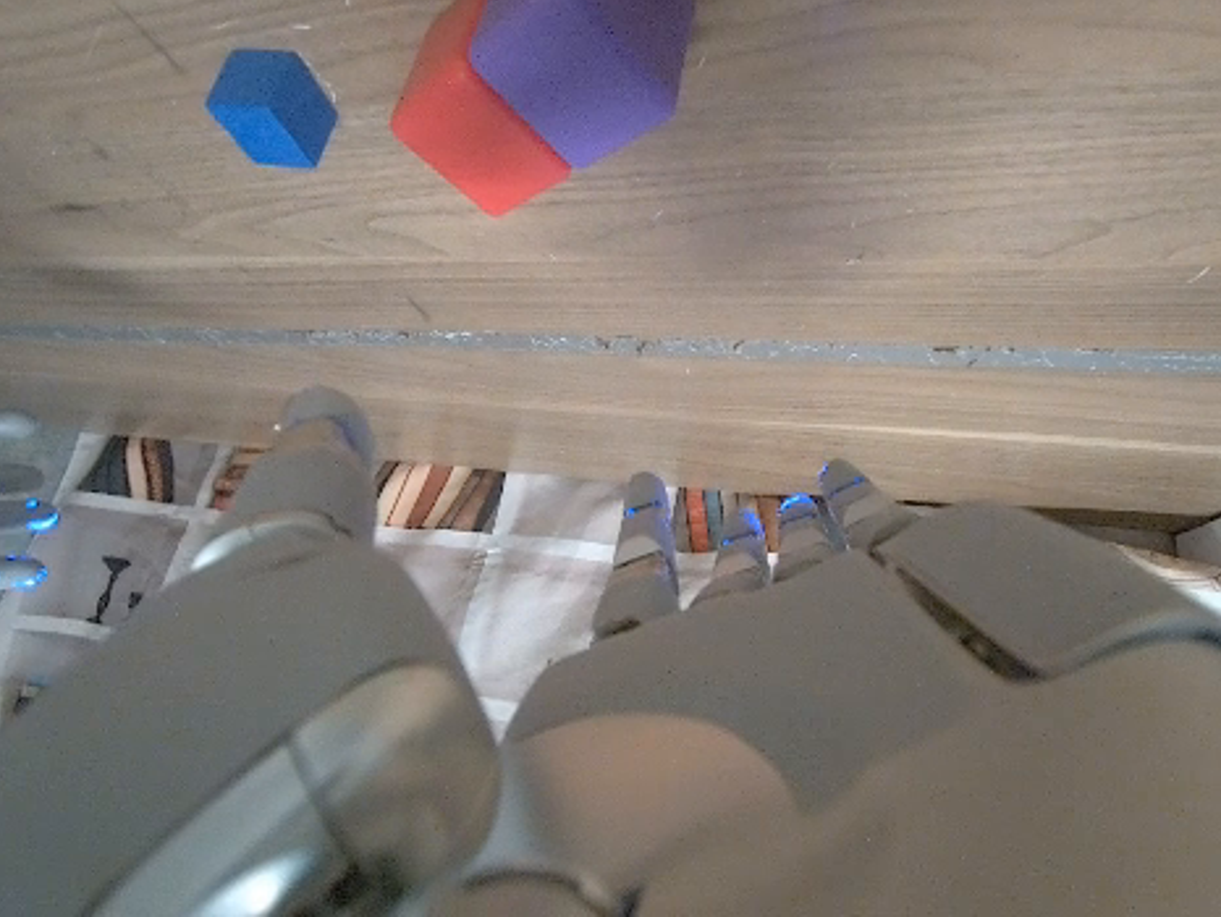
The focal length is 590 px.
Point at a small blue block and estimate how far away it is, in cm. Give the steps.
Position in the image: (273, 111)
Endpoints: (248, 158), (299, 55)
Size in the image = √((299 - 248)² + (158 - 55)²) = 115 px
Actual size ≈ 3.9 cm
Distance = focal length × actual size / size in the image = 590 × 3.9 / 115 = 20.0 cm
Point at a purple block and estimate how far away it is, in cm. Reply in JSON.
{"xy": [580, 37], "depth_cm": 13.7}
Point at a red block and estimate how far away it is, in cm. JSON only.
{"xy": [480, 134], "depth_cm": 16.4}
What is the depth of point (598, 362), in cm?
38.1
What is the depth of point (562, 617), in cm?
58.1
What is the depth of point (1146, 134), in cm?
18.6
